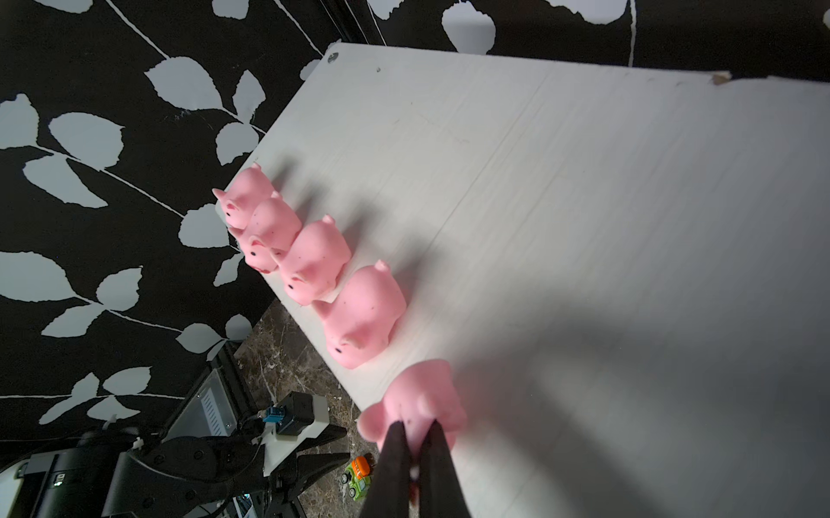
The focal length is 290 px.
From the pink pig at pixel (359, 319), in which camera directions and by how much does the pale-pink pig at pixel (266, 238) lie? Left/right, up/down, forward/back please.
7.0 cm left; 3.8 cm up; 5.9 cm forward
Does the pink pig at pixel (359, 319) come in wider than 2 cm?
yes
